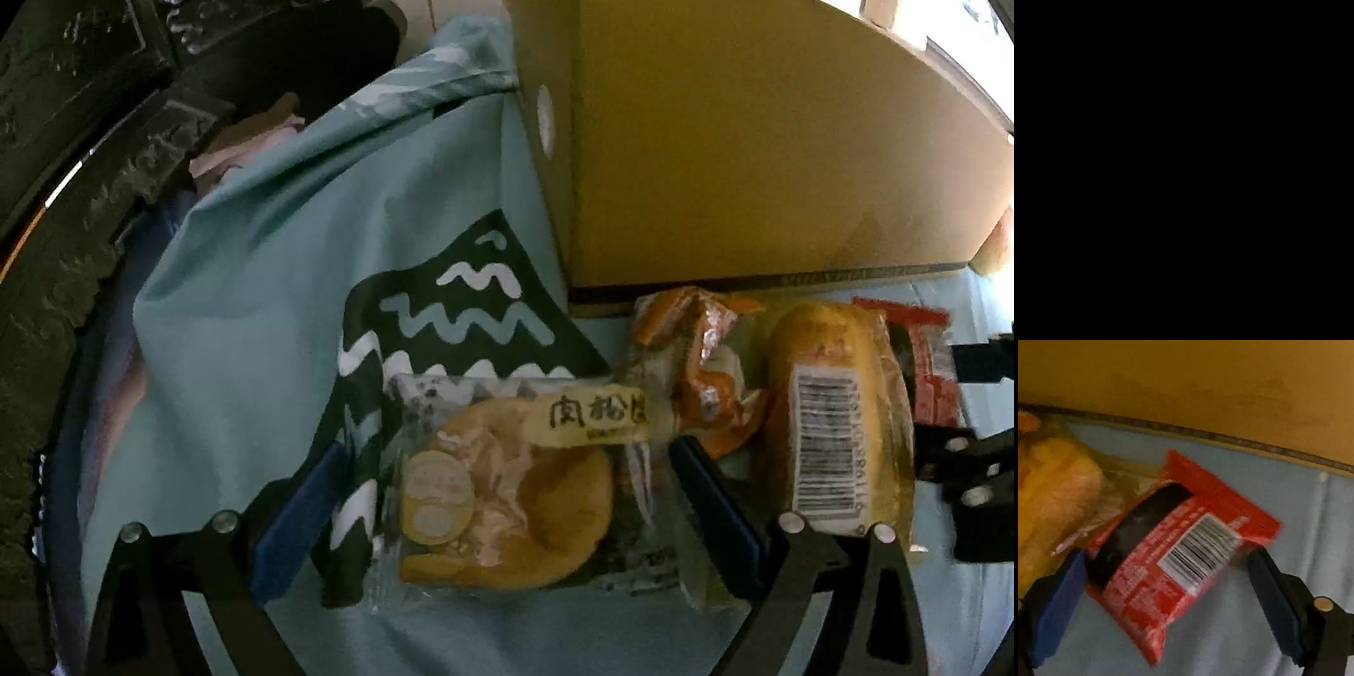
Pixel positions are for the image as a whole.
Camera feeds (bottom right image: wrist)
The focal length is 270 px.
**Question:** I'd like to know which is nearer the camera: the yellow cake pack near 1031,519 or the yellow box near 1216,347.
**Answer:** the yellow box

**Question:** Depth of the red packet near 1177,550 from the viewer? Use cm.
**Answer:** 10.1 cm

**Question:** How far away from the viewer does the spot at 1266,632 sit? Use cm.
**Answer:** 11.5 cm

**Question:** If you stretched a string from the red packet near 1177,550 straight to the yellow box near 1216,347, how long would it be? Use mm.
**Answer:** 71 mm

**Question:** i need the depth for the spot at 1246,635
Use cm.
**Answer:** 11.5 cm

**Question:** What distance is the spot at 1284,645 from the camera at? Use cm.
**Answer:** 7.7 cm

